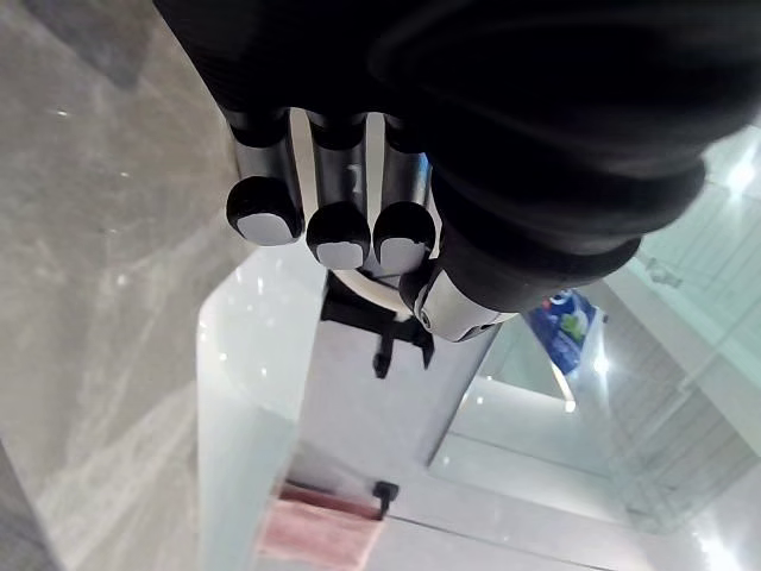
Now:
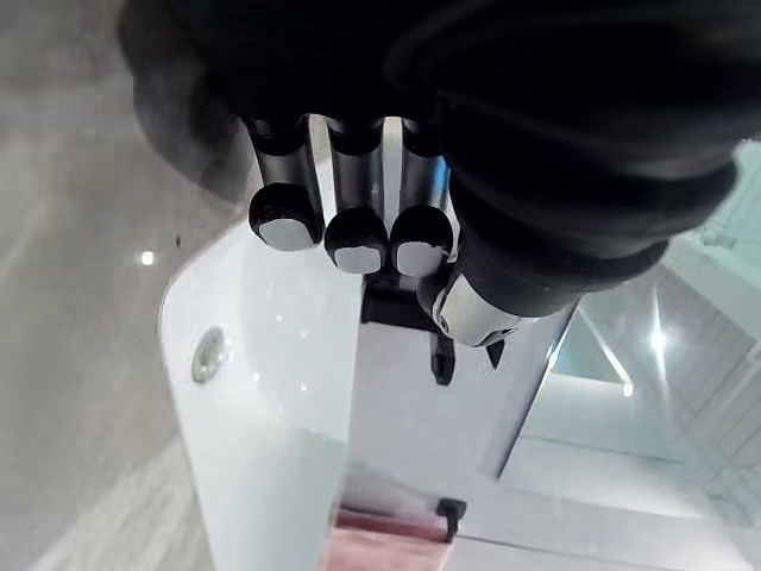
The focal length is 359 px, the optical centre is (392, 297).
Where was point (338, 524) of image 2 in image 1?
[282, 496]
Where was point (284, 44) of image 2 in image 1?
on the gripper
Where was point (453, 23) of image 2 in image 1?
on the gripper
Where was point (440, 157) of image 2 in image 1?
on the gripper
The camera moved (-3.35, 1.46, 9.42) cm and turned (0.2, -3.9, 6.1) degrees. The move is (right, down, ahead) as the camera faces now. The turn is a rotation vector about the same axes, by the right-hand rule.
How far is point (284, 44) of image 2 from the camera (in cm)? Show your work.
Same point in image 1: it moves with the camera, so can't triangulate
Depth ≈ 6.1 cm
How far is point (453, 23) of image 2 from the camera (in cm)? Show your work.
Same point in image 1: it moves with the camera, so can't triangulate
Depth ≈ 4.6 cm
